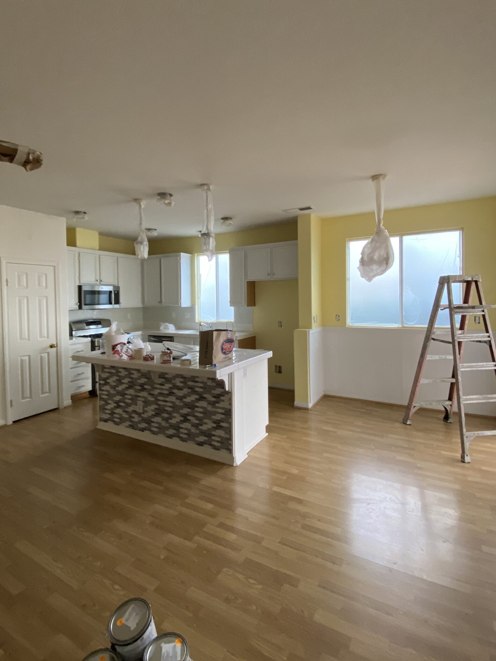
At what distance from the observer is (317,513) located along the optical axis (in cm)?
236

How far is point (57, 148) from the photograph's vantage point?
226 centimetres

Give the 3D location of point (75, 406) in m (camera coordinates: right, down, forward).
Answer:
(-2.46, 1.05, 4.77)

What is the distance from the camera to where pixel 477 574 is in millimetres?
1873

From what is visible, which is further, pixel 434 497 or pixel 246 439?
pixel 246 439

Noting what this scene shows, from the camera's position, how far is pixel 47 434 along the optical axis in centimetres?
377

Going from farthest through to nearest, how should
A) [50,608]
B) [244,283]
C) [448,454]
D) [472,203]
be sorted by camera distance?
[244,283] > [472,203] > [448,454] > [50,608]

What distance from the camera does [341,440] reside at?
11.4 ft

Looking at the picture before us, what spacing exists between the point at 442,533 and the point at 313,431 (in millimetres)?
1647

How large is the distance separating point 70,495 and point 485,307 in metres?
4.02

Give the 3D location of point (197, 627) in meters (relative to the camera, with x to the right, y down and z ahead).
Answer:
(-0.23, 1.33, 1.60)

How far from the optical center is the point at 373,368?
181 inches

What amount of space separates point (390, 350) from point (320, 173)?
263 cm

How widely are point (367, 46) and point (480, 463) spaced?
3264mm

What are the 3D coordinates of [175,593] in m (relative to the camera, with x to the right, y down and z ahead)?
(-0.37, 1.32, 1.78)

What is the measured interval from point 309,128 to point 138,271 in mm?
4963

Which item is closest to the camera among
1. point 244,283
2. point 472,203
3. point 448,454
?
point 448,454

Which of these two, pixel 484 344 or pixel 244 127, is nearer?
pixel 244 127

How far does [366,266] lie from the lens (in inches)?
135

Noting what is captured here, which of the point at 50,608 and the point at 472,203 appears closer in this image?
the point at 50,608

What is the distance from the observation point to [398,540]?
2111mm

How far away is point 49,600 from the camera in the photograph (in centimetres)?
174

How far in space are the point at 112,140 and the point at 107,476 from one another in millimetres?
2646
